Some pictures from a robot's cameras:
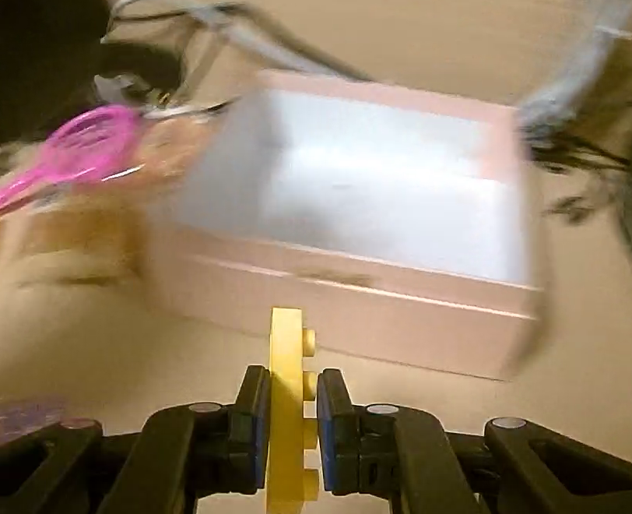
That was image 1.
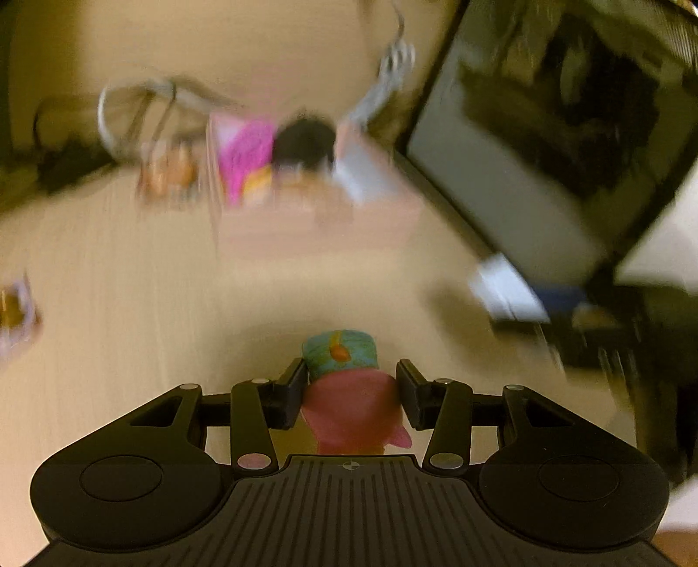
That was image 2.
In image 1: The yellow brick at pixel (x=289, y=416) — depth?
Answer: ~12.1 centimeters.
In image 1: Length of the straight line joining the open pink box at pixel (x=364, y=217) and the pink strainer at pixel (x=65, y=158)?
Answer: ~21.9 centimeters.
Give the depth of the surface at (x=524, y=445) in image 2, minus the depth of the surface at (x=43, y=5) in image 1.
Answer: -7.0 centimeters.
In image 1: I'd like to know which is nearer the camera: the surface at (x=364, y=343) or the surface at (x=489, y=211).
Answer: The surface at (x=364, y=343).
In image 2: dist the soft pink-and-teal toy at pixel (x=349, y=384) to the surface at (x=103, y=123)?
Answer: ~36.5 centimeters.
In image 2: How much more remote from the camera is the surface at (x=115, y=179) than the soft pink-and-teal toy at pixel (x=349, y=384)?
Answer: ~17.3 centimeters.
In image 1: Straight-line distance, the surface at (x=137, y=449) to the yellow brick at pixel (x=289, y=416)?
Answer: ~4.7 centimeters.
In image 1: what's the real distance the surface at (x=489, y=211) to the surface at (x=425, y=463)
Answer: ~33.2 centimeters.
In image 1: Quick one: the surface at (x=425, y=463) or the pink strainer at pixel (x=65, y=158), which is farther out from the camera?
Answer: The pink strainer at pixel (x=65, y=158).
